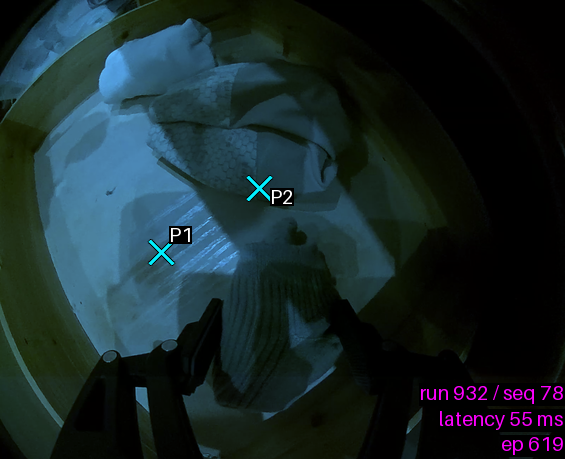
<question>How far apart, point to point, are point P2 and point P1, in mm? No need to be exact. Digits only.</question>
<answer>70</answer>
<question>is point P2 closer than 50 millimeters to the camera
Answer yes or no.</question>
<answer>No</answer>
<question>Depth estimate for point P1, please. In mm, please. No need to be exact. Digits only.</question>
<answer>113</answer>
